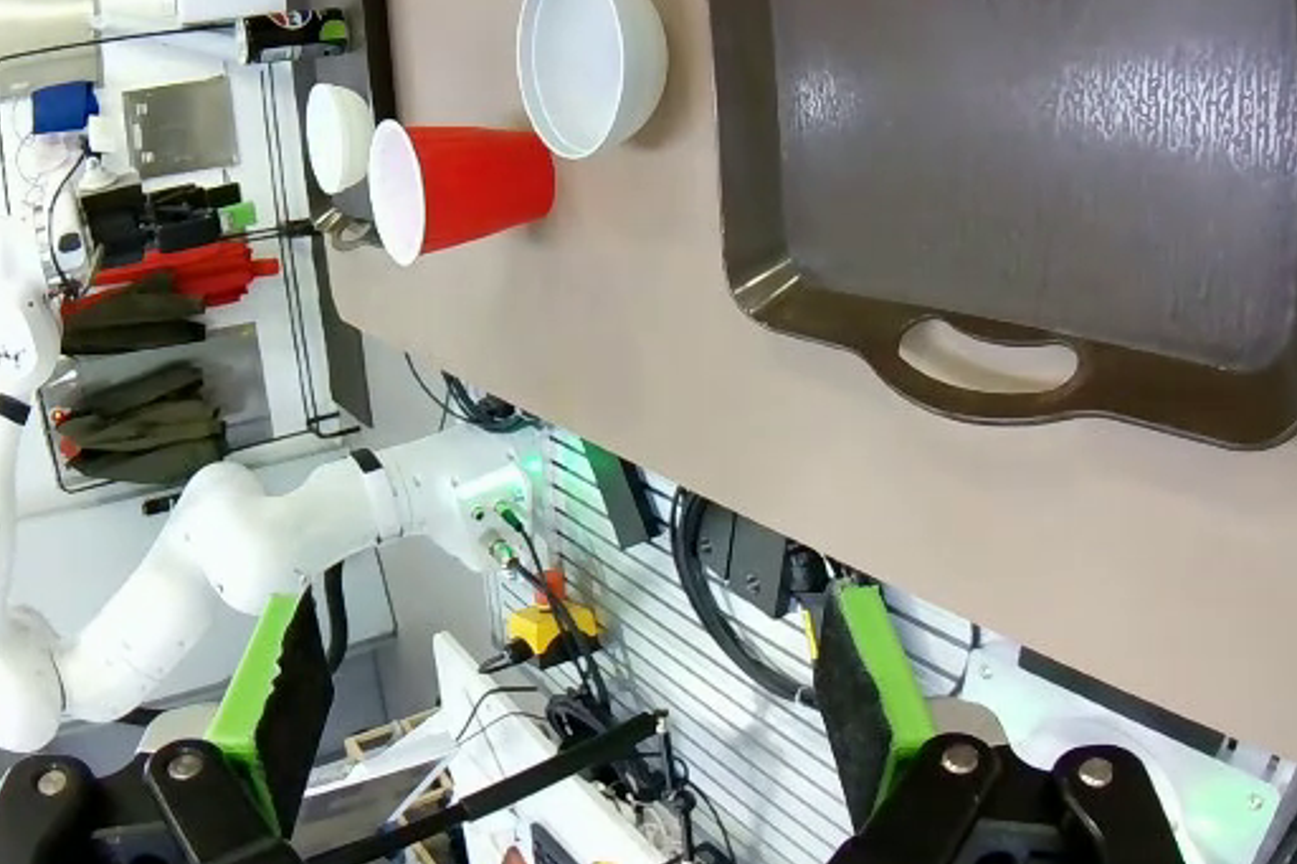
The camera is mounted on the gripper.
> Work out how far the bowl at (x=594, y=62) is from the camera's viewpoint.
53.9 centimeters.
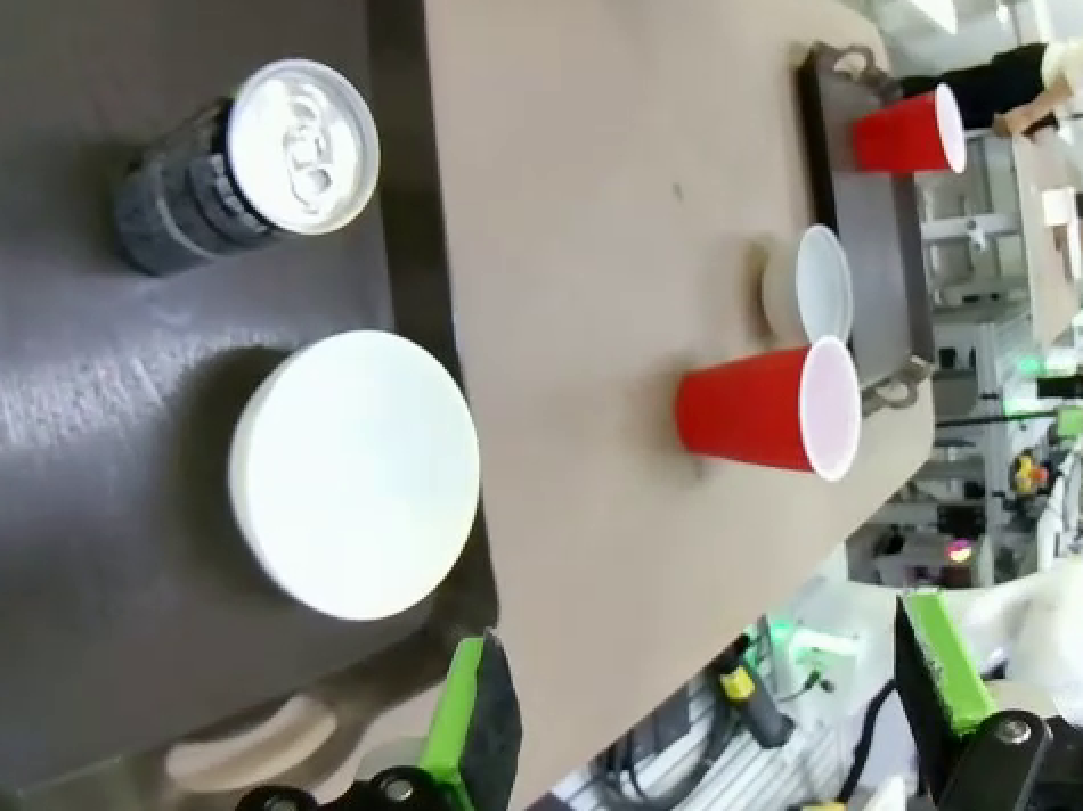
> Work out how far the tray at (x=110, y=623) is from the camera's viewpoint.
26.8 centimeters.
